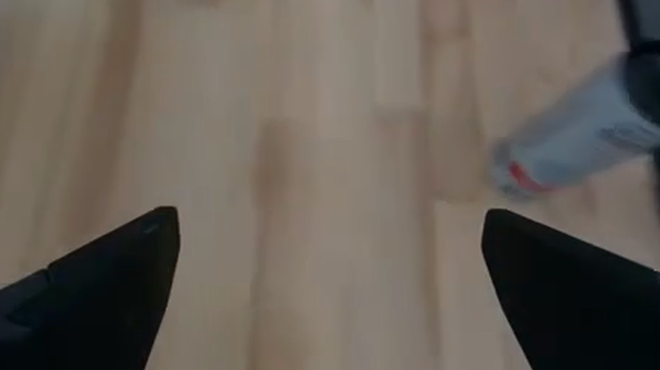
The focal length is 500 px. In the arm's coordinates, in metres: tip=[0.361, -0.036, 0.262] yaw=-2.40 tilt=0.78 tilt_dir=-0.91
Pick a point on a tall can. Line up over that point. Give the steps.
Tall can: at (645, 99)
Spot straight below the gripper: (279, 331)
Error right in the picture ~ 0.189 m
Error up in the picture ~ 0.105 m
Picture right, in the arm's axes = (cos(yaw), sin(yaw)) = (cos(-2.40), sin(-2.40)) = (-0.737, -0.675)
Picture up, in the arm's axes = (-sin(yaw), cos(yaw)) = (0.675, -0.737)
Move = error right * picture right + error up * picture up = 0.189 * (-0.737, -0.675) + 0.105 * (0.675, -0.737) = (-0.068, -0.205) m
Goal = tip + move = (0.361, -0.036) + (-0.068, -0.205) = (0.293, -0.241) m
Distance to move = sqrt((-0.068)**2 + (-0.205)**2) = 0.216 m
Lined up to begin with (within 0.02 m)? 0.216 >= 0.02, so no
